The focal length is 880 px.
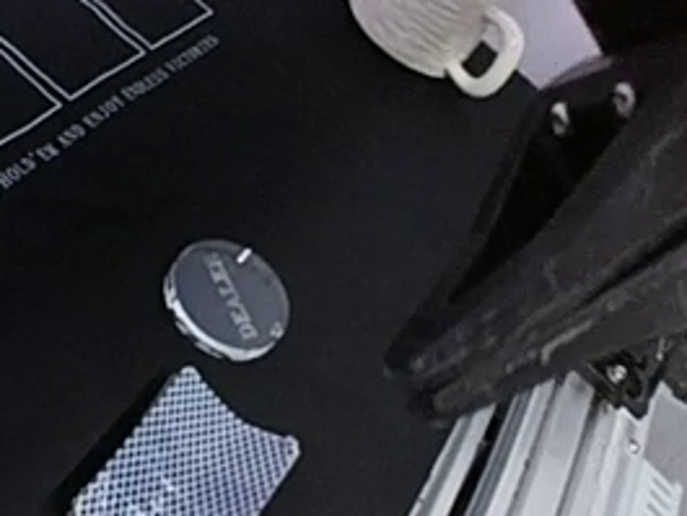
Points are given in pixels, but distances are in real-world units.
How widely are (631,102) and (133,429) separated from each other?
0.249m

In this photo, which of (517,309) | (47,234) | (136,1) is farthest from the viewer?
(136,1)

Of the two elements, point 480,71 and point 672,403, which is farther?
point 480,71

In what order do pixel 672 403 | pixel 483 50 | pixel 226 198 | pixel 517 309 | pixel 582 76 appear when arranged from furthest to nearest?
pixel 483 50 > pixel 672 403 > pixel 226 198 > pixel 582 76 > pixel 517 309

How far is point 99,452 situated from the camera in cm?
32.7

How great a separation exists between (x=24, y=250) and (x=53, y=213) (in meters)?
0.026

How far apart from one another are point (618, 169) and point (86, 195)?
0.308 m

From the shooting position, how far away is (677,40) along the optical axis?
0.147m

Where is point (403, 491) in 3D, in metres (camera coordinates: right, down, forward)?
(0.030, 0.107, 0.401)

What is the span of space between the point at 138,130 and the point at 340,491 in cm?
20.6

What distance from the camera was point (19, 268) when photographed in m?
0.354

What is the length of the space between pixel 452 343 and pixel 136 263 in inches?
10.86

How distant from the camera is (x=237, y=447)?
35.2cm

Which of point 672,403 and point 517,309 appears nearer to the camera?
point 517,309

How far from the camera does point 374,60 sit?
60.5 centimetres

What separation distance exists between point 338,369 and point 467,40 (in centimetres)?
29.4

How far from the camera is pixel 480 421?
1.505 feet

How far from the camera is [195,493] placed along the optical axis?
0.330 m

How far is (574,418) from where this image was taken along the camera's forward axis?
0.503 metres

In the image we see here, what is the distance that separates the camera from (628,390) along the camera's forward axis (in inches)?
21.05

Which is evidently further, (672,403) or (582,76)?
(672,403)

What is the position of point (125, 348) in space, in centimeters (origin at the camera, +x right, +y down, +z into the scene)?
(-9.1, 3.8, 36.1)

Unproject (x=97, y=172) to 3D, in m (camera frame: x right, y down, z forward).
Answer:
(-0.117, -0.041, 0.408)
